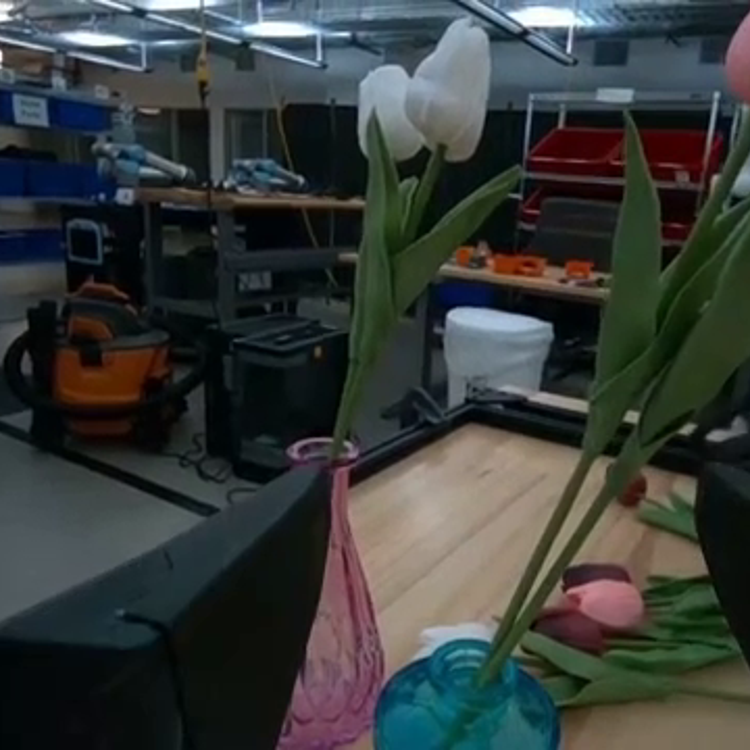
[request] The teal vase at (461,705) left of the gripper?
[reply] Yes.
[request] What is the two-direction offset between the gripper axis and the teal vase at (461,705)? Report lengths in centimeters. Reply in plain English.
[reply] To center the teal vase at (461,705) on the tool axis, the gripper moves 1.0 centimetres left and 14.5 centimetres down.
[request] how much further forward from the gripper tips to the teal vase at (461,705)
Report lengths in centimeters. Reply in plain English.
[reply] The approach depth from the fingertips to the teal vase at (461,705) is about 9.9 centimetres.
